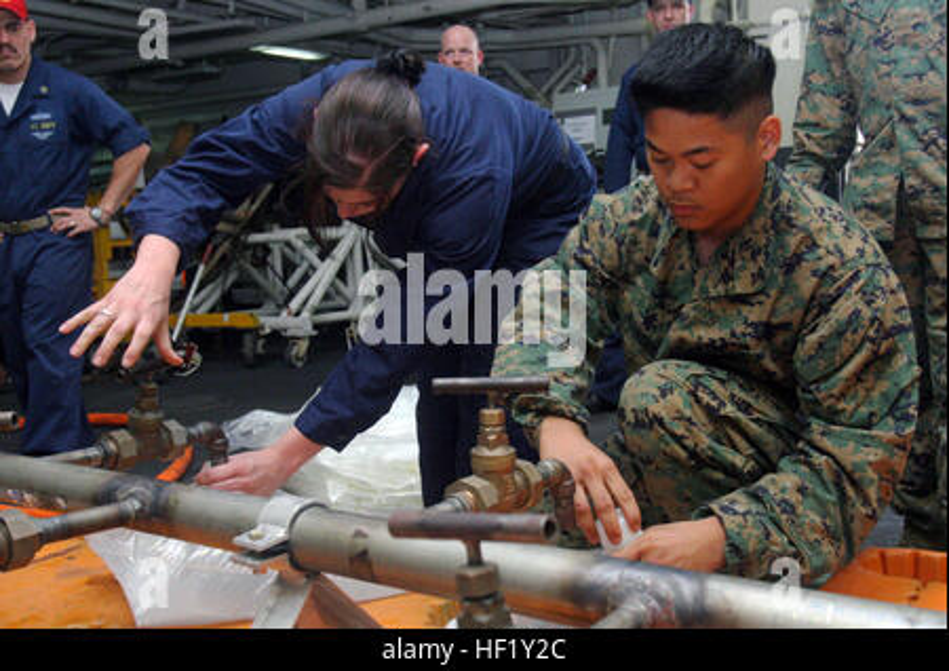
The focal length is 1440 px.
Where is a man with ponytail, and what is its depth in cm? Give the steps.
Position in the image: (414, 207)
Endpoints: (98, 363), (553, 123)
Apparent span = √((553 - 98)² + (363 - 123)²) = 514 px
Physical span ≈ 66.8 cm
Distance from the camera = focal length × physical span / apparent span = 1440 × 66.8 / 514 = 187.1 cm
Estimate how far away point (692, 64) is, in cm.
152.6
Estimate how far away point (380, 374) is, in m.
1.814
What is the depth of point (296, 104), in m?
1.928
